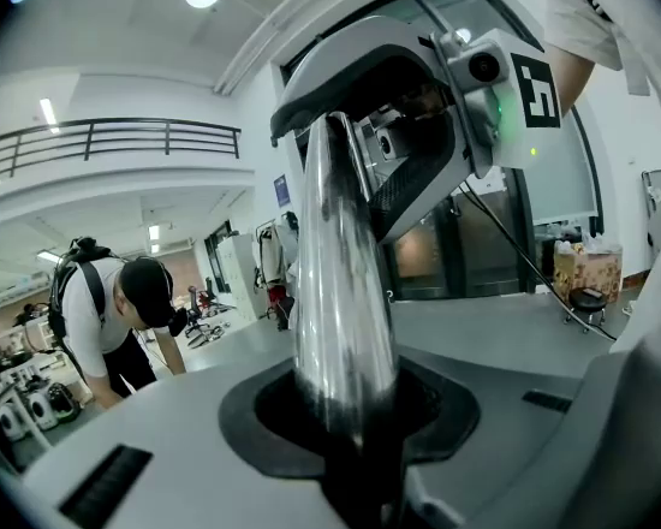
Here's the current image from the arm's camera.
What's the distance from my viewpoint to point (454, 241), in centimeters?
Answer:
Close to 182.4 centimeters.
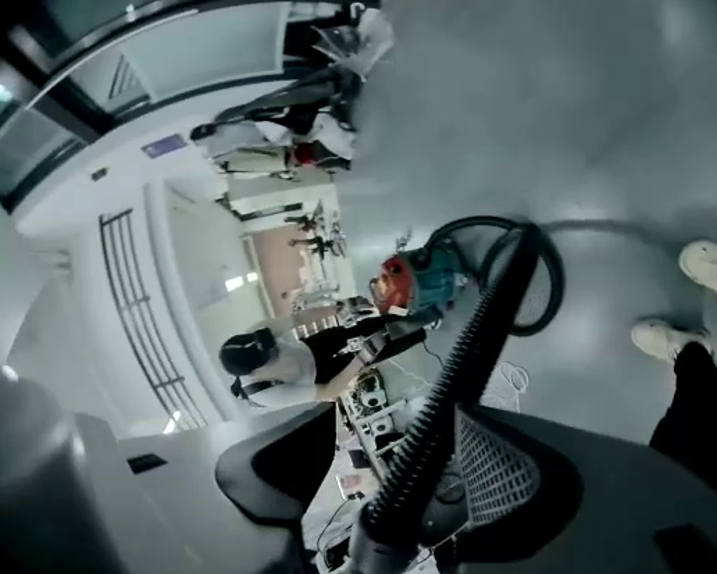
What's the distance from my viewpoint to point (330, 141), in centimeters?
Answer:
Close to 199.7 centimeters.
